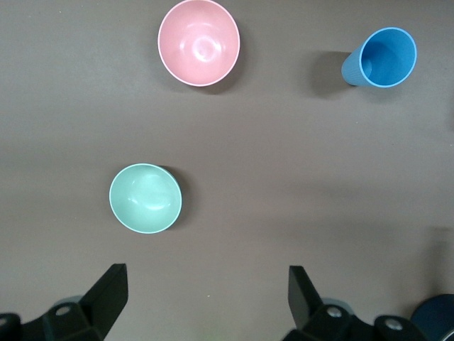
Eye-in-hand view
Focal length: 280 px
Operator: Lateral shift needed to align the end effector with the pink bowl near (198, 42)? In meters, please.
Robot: Left by 0.040 m.
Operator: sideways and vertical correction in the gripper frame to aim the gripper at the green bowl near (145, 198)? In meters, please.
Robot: Left by 0.154 m, then down by 0.040 m.
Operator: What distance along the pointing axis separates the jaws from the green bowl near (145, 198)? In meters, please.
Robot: 0.392 m.
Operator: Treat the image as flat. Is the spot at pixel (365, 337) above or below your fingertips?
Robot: Below.
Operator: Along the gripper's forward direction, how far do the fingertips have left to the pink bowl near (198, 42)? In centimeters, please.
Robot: 35.6 cm.
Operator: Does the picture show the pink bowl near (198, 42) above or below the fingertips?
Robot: Above.
